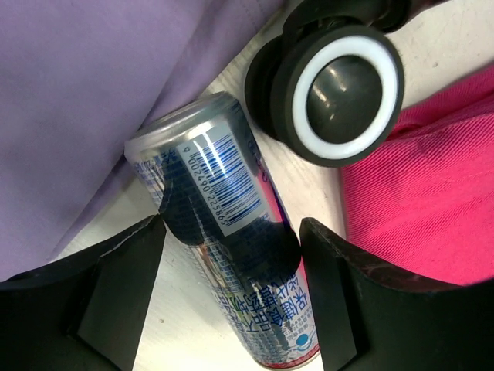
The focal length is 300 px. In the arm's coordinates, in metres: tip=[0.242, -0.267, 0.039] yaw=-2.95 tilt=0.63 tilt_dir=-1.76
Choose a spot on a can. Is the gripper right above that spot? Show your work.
Can: pixel (225, 247)
Where the gripper would land: (230, 222)
Offset right in the picture ≈ -0.009 m
Offset up in the picture ≈ 0.002 m
Picture right, in the arm's axes = (cos(yaw), sin(yaw)) = (cos(-2.95), sin(-2.95)) = (-0.982, -0.190)
Picture up, in the arm's axes = (-sin(yaw), cos(yaw)) = (0.190, -0.982)
Move = offset right × picture right + offset up × picture up = -0.009 × (-0.982, -0.190) + 0.002 × (0.190, -0.982) = (0.009, 0.000) m
Target = tip + move = (0.242, -0.267) + (0.009, 0.000) = (0.251, -0.267) m
Distance to move = √(0.009² + 0.000²) = 0.009 m
Lined up (within 0.02 m)? 0.009 < 0.02, so yes
